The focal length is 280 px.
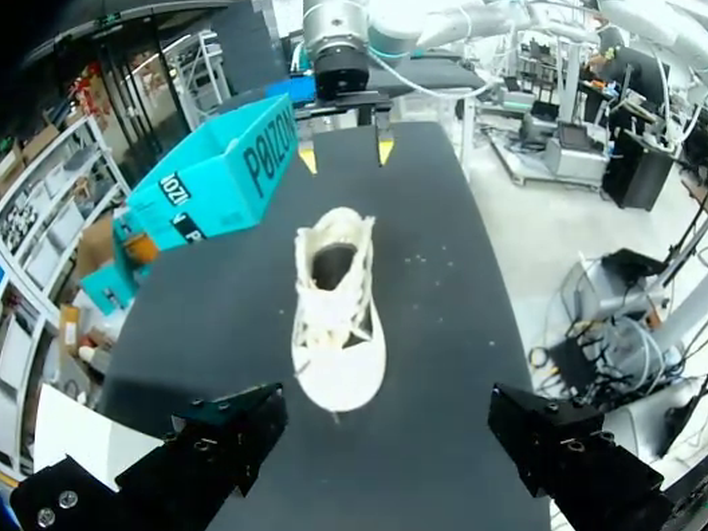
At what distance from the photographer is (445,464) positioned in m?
0.206

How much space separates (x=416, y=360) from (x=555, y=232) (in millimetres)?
1498

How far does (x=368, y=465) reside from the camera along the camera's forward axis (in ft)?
0.722

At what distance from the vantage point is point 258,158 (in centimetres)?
50.8

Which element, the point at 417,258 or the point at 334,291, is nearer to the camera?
the point at 334,291

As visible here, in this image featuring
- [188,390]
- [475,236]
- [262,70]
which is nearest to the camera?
[188,390]

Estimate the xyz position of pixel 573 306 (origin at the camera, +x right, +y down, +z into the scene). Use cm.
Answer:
(82.3, 13.9, 83.1)

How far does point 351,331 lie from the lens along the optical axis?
255 millimetres

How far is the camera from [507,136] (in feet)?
6.638

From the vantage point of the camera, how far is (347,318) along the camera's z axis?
0.830ft

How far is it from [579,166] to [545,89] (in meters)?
2.386

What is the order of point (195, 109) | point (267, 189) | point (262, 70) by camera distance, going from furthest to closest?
point (195, 109), point (262, 70), point (267, 189)

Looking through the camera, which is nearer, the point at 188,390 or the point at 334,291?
the point at 334,291

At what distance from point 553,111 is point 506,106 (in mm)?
970

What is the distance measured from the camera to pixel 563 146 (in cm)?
139.0

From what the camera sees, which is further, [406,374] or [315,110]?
[315,110]

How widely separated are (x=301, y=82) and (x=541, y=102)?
1.867 m

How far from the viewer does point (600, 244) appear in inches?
46.32

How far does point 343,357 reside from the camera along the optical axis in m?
0.244

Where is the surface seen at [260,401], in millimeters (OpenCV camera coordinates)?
(-31, 43, 81)

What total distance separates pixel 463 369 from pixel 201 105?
4.041 meters

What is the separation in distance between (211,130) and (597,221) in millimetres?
2054

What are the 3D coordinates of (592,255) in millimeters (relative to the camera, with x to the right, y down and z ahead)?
(1280, -89, 1143)
